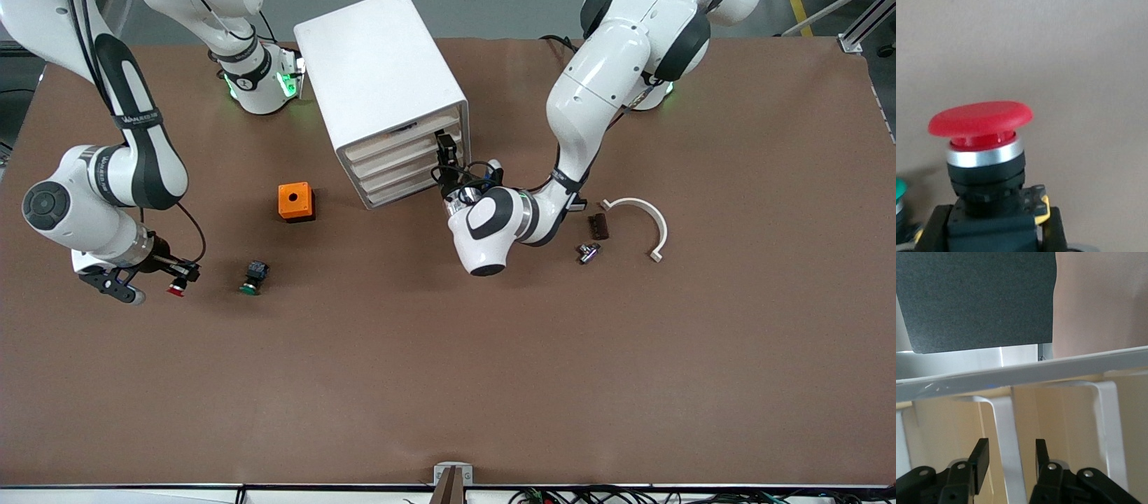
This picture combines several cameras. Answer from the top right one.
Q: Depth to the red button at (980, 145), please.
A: Its depth is about 139 mm.
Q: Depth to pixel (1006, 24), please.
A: Its depth is about 250 mm.
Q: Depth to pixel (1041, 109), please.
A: Its depth is about 265 mm.
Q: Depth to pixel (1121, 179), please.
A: Its depth is about 280 mm.
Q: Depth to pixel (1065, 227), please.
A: Its depth is about 288 mm.
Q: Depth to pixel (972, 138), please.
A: Its depth is about 138 mm.
